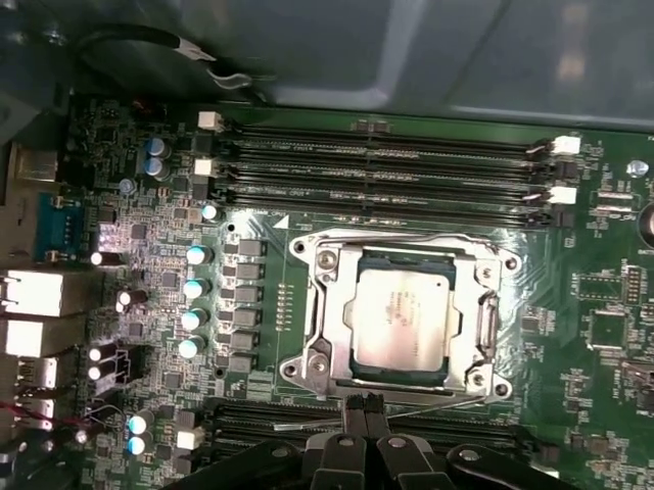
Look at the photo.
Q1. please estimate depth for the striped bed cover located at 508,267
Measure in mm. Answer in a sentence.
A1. There isn't a striped bed cover in this view.

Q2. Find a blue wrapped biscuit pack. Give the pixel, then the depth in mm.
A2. I'd need a view that shows the blue wrapped biscuit pack, and this one doesn't.

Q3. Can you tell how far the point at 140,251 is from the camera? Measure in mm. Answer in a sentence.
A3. The distance from the camera to the point at 140,251 comes out to 186 mm.

